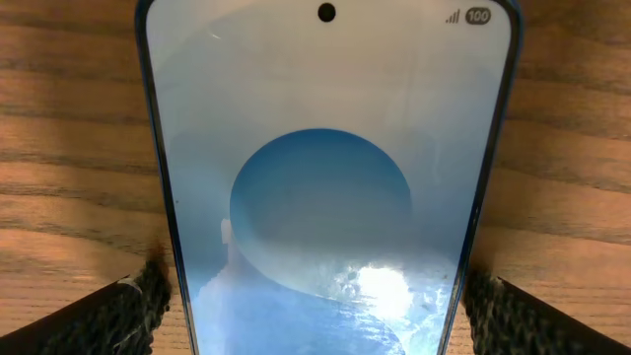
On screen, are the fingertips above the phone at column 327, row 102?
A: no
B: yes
A
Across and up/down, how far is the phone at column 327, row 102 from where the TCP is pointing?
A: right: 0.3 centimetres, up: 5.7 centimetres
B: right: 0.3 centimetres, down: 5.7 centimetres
A
